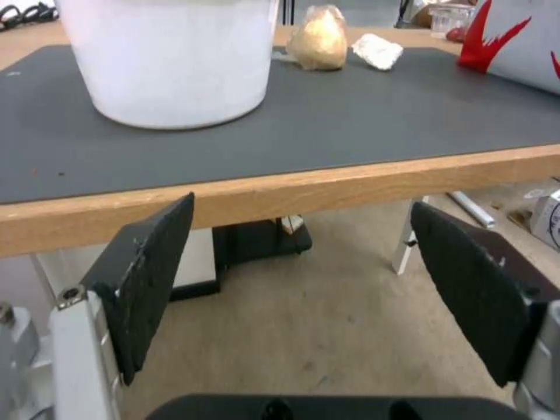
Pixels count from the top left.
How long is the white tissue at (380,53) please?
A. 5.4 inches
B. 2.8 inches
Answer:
B. 2.8 inches
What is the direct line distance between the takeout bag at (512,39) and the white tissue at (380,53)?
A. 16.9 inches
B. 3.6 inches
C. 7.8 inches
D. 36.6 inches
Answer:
C. 7.8 inches
